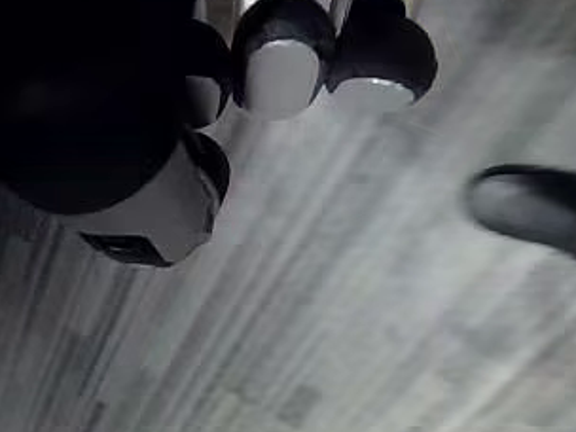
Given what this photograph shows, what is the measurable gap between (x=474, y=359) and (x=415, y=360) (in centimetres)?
5.5

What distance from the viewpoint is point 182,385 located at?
716mm

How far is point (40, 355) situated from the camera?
2.448ft

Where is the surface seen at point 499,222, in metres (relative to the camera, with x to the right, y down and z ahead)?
(0.184, 0.004, 0.556)

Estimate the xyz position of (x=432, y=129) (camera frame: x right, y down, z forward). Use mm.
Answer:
(122, -76, 523)

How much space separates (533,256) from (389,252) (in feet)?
0.402

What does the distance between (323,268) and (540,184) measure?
8.04 inches

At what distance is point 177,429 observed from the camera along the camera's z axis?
757 mm

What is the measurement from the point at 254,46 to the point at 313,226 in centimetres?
48.0

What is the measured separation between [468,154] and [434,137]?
33 millimetres

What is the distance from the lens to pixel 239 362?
678 mm

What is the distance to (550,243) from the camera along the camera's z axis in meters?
0.558

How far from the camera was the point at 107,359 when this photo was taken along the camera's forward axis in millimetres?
722

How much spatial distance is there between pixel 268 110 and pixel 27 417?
845mm

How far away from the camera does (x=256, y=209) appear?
0.572 metres

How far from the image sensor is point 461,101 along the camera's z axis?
0.510 metres

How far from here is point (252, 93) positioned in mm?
110

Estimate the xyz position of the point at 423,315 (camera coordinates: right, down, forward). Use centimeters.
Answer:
(13.0, 9.6, 61.1)

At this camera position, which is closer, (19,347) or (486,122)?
(486,122)

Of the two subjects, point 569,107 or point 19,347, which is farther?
point 19,347
